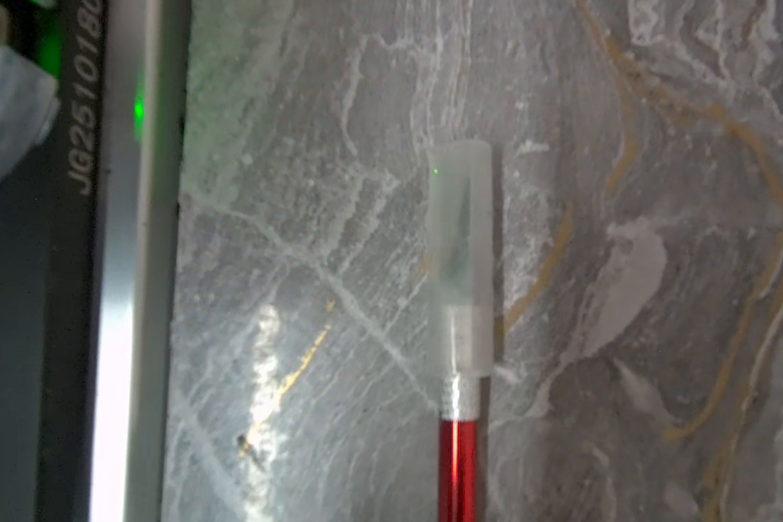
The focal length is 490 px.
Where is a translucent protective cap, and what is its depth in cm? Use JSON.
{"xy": [462, 162], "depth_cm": 9.8}
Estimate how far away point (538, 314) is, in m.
0.099
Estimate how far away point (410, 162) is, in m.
0.098
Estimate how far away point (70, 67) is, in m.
0.089
